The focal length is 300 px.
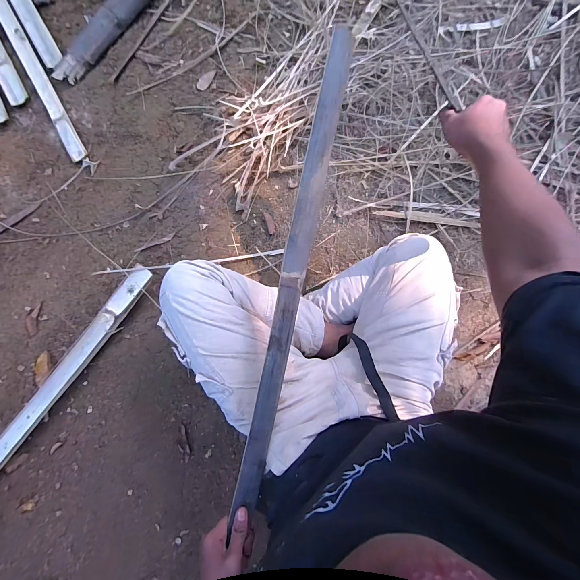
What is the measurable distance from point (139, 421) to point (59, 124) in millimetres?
853

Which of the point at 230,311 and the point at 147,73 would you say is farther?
the point at 147,73

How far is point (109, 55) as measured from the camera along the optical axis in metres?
0.856

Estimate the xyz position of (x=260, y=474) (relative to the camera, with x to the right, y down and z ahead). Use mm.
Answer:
(-46, 285, 459)

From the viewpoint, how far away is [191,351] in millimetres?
518

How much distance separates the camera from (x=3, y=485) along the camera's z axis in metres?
0.747

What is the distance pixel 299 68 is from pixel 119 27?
0.538 m

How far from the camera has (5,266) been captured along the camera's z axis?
818 millimetres

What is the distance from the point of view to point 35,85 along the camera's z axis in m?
0.854

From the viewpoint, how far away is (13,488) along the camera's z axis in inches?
29.46

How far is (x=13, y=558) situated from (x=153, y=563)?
13.37 inches

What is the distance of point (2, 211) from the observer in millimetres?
835

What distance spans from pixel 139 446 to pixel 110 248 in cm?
52.2

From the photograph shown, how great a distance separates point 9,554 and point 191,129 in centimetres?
117.0

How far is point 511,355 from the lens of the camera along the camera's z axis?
24.9 centimetres

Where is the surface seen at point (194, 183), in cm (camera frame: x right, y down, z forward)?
(-26.1, -29.2, 81.5)

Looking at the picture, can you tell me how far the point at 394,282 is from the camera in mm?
597

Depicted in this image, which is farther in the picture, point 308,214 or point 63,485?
point 63,485

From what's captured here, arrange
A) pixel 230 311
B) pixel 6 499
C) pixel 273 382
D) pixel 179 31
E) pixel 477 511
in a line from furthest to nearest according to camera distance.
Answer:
pixel 179 31 → pixel 6 499 → pixel 230 311 → pixel 273 382 → pixel 477 511

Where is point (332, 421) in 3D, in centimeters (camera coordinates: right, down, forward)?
(6.2, 19.4, 43.9)

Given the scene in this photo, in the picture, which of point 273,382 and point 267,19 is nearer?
point 273,382

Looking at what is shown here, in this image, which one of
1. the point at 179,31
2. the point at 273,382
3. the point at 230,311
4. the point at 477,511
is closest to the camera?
the point at 477,511

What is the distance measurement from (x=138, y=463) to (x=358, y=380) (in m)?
0.617
